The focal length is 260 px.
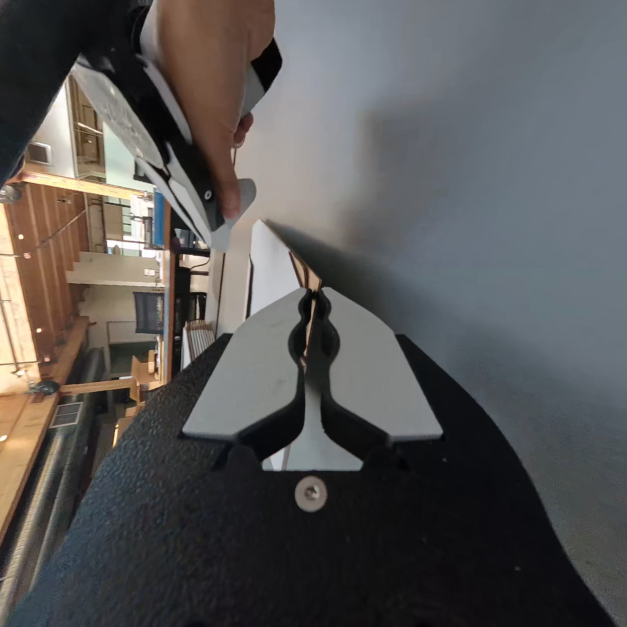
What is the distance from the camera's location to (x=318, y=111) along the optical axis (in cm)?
22.9

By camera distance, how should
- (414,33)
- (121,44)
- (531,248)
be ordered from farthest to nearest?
(414,33)
(121,44)
(531,248)

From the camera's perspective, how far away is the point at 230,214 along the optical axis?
0.204 metres

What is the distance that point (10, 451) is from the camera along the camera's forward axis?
4.941 metres

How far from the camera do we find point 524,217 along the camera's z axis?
100 millimetres

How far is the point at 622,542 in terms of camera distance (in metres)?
0.079

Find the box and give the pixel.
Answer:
[271, 260]

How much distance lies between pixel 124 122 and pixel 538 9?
0.196 meters

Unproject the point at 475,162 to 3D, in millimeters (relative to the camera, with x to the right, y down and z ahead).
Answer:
(71, -66, 115)

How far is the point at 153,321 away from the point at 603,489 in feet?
10.096

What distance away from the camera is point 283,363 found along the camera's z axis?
0.269 feet

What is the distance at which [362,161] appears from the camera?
18.0cm

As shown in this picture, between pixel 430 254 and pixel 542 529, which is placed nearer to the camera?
pixel 542 529

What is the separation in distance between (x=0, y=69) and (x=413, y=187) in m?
0.182

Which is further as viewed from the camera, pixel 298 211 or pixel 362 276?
pixel 298 211

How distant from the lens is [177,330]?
2070 millimetres

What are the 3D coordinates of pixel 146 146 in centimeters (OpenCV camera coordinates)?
(-9.7, -9.7, 15.2)

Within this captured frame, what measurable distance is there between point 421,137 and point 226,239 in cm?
16.5
